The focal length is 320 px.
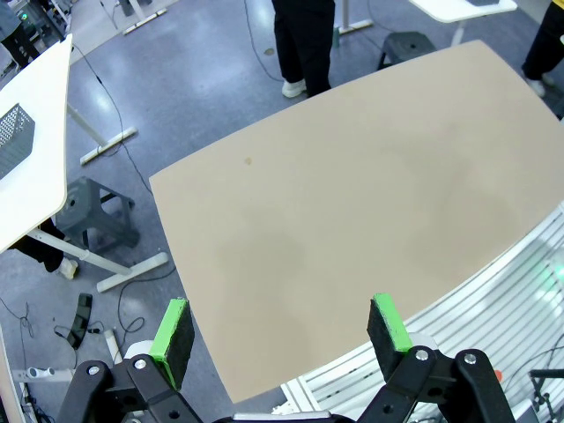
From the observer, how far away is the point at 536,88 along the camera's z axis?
1.749 m

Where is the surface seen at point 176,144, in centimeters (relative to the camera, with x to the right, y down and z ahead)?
(-68.0, -47.3, 197.8)

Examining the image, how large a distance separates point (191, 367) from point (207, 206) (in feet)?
3.677

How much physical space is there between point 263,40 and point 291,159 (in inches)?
76.03

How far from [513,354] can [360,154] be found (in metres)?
0.680

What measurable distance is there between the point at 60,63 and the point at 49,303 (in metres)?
1.520

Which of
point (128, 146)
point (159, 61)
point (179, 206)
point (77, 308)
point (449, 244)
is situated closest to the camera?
point (449, 244)

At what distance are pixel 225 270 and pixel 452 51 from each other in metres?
0.970

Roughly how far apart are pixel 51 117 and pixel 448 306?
152.5 centimetres

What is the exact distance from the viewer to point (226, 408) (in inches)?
54.61

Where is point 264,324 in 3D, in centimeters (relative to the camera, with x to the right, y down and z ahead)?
(-3.3, 22.2, 63.7)

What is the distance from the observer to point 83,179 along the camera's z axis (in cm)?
147.7

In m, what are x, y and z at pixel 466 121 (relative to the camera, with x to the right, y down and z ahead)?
(0.507, -0.263, 0.745)

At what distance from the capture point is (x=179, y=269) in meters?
0.704

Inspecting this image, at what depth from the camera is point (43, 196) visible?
0.864 metres

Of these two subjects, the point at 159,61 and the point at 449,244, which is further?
the point at 159,61

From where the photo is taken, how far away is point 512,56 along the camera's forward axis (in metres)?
1.917

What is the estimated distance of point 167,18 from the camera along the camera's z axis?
2.640 m

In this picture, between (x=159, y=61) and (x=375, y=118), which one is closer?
(x=375, y=118)

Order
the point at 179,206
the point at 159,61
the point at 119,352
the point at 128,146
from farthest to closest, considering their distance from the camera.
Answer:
the point at 159,61, the point at 128,146, the point at 119,352, the point at 179,206

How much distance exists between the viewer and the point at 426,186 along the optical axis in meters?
0.695

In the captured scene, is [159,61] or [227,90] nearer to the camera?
[227,90]

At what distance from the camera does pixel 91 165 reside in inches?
80.97
